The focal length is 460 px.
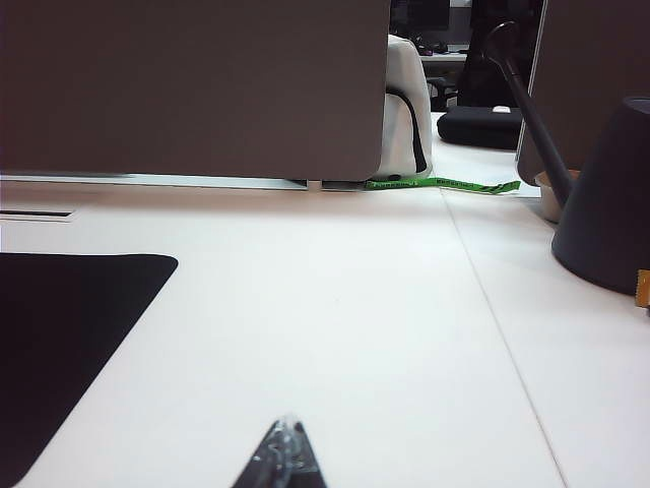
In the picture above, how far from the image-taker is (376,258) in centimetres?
52.5

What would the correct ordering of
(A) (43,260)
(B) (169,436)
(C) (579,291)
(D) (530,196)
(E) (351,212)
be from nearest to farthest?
(B) (169,436) → (C) (579,291) → (A) (43,260) → (E) (351,212) → (D) (530,196)

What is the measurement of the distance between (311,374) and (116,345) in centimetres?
16.3

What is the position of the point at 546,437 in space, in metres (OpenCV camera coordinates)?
(0.140, 0.126, 0.300)

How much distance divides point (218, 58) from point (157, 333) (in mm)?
420

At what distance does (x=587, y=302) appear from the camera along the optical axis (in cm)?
44.8

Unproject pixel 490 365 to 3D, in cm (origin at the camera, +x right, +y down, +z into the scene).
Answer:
(12.5, 9.6, 36.4)

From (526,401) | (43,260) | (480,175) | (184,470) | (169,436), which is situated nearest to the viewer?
(184,470)

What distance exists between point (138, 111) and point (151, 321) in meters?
0.406

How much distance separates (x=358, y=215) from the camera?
642 millimetres

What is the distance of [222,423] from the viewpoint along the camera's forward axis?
309 millimetres

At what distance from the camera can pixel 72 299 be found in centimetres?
43.8

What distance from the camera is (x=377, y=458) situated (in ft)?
0.934

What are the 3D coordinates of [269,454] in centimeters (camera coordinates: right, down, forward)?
(-1.1, 3.8, 8.4)

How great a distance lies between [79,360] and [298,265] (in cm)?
22.6

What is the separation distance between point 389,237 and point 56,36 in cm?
54.3

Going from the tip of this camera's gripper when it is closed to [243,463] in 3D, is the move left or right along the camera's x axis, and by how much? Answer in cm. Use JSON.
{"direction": "left", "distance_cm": 4.4}

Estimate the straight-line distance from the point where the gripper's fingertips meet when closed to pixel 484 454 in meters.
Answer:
0.238

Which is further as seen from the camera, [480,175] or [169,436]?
[480,175]

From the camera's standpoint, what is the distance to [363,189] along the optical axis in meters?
0.741

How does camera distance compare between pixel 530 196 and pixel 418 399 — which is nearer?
pixel 418 399

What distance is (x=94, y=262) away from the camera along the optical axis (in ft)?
1.654

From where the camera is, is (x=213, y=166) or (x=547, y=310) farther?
(x=213, y=166)

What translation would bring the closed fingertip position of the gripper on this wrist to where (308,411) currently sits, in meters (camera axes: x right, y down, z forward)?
(-0.007, 0.079, 0.223)

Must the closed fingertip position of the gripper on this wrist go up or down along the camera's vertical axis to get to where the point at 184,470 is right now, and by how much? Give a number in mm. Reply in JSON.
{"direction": "down", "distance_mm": 98}

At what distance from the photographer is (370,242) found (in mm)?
564

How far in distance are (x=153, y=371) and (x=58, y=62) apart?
1.767 ft
